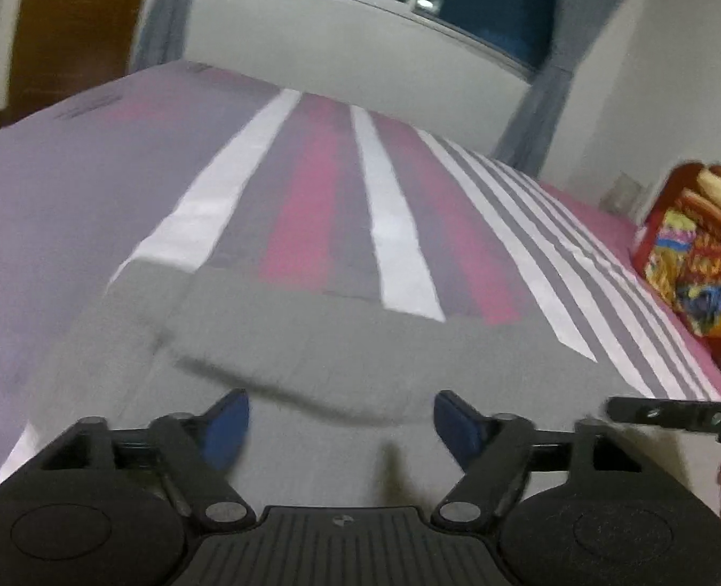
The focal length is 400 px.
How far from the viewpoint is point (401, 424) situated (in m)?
0.195

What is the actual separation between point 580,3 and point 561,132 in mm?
757

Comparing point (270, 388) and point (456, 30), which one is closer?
point (270, 388)

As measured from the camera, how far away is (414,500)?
0.528 ft

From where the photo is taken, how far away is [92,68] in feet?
4.415

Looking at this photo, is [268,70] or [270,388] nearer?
[270,388]

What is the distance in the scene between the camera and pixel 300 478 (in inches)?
6.05

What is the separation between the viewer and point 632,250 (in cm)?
92.3

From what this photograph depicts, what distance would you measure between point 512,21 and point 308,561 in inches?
86.25

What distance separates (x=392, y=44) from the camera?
1.554m

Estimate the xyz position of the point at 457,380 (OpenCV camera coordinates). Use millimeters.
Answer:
(59, 52, 232)

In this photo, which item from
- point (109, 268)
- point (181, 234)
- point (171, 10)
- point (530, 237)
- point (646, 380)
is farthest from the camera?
point (171, 10)

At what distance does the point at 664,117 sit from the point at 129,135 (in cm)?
207.5

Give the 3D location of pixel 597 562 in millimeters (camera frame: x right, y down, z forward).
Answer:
(36, 39, 41)

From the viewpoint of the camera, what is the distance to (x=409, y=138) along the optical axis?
910 mm

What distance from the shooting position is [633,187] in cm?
140.1

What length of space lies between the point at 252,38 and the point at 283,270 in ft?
5.415

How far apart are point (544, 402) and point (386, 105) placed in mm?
1746

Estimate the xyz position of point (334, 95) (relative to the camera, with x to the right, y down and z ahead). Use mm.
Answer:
(-111, -900, 1654)

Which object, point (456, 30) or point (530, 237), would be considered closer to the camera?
point (530, 237)

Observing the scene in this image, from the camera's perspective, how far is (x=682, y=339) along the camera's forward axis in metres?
0.581

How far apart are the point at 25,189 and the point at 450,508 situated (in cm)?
38.9

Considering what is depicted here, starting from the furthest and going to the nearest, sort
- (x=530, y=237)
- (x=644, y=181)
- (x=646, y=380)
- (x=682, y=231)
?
(x=644, y=181)
(x=682, y=231)
(x=530, y=237)
(x=646, y=380)
